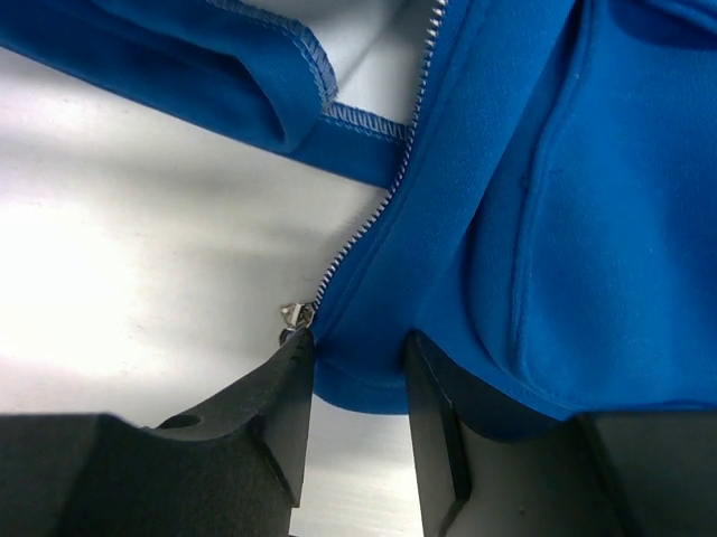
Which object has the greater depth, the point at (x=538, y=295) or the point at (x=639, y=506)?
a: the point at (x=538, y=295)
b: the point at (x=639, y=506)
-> a: the point at (x=538, y=295)
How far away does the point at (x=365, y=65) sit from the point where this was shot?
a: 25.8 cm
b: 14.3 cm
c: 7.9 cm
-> b: 14.3 cm
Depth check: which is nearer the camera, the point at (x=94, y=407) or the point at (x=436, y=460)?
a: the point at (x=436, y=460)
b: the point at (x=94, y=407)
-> a: the point at (x=436, y=460)
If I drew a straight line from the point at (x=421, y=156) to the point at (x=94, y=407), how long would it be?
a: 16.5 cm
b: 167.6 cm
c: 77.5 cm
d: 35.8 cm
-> a: 16.5 cm
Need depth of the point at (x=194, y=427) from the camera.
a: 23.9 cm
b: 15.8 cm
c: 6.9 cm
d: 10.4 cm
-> c: 6.9 cm
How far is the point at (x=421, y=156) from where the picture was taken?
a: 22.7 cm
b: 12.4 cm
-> b: 12.4 cm
